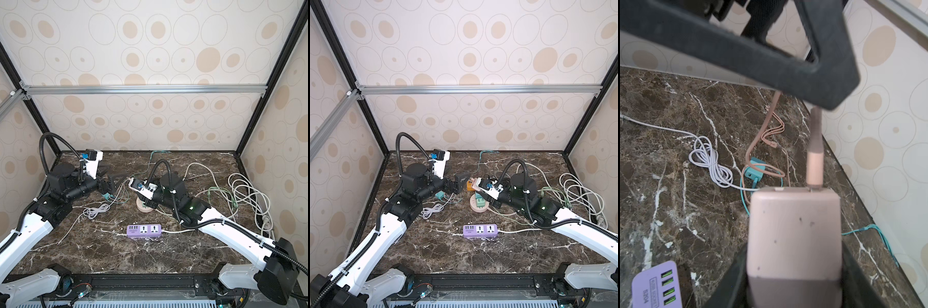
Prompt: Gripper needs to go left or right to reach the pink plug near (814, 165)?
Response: Right.

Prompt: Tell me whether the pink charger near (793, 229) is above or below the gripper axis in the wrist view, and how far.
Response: 2.8 cm up.

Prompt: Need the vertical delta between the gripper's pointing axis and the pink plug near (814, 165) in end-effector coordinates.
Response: 4.7 cm up.

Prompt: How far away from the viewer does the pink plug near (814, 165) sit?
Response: Around 7.9 cm.

